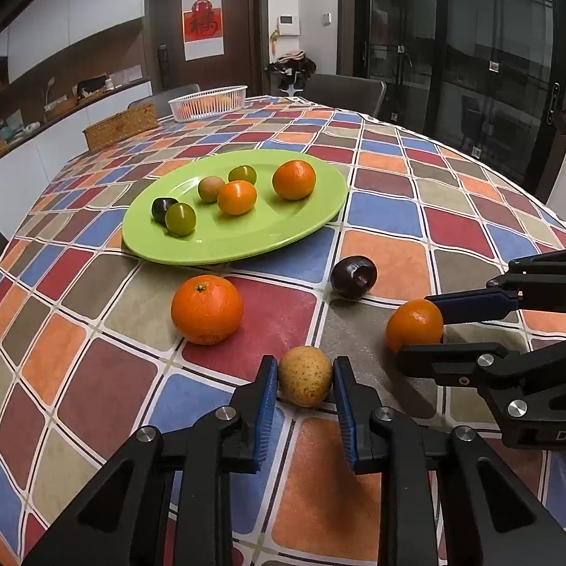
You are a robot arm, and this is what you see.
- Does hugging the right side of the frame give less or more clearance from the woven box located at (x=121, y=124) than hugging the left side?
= more
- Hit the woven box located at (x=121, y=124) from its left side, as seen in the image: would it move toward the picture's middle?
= yes
